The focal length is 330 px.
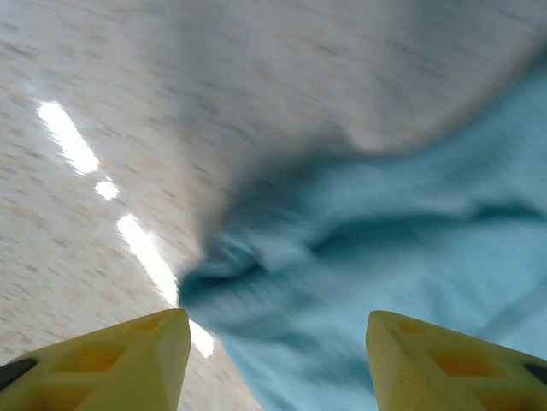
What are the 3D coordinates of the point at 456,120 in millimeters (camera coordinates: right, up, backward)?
(72, 33, -130)

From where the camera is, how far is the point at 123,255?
13.6 centimetres

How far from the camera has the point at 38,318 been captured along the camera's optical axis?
0.143 meters

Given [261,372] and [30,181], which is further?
[261,372]

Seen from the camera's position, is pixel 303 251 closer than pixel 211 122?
No

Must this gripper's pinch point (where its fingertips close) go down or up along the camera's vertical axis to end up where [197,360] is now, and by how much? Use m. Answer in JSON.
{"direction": "down", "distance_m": 0.042}

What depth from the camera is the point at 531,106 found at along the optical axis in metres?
0.132

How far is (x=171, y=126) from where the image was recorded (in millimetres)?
118

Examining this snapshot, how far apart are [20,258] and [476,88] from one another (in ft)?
0.625

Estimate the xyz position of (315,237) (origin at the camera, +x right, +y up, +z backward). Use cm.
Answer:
(1.8, -1.4, -14.3)

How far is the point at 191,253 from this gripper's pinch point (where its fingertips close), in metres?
0.060

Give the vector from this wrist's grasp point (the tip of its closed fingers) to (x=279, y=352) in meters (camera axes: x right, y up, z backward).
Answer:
(0.002, -0.039, -0.071)

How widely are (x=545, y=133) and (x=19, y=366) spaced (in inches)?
7.41

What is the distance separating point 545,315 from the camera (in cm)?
18.0

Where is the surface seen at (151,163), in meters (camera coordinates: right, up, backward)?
(-0.045, 0.015, -0.123)

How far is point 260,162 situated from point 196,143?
0.081ft

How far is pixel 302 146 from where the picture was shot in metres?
0.127

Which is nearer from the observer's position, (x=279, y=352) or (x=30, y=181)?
(x=30, y=181)

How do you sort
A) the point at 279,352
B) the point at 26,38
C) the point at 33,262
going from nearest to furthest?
the point at 26,38 < the point at 33,262 < the point at 279,352

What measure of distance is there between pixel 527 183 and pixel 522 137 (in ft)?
0.075

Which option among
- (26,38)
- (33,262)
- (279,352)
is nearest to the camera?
(26,38)

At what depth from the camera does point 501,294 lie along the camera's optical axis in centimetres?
17.0

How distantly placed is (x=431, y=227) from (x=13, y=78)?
168mm

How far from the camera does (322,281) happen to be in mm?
151

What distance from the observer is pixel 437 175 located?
0.139 m

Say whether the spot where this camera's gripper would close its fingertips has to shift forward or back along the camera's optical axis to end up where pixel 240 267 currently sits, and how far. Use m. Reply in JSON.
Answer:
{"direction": "forward", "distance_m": 0.052}
